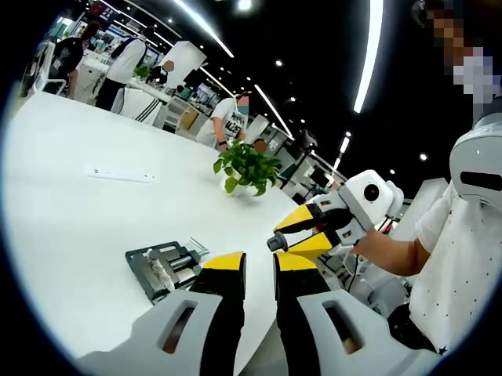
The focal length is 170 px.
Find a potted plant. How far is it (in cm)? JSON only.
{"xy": [248, 168], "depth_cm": 81.5}
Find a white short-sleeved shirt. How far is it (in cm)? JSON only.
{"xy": [234, 121], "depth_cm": 166.3}
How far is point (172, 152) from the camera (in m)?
0.83
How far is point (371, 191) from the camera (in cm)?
18.1
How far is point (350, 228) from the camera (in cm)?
18.3
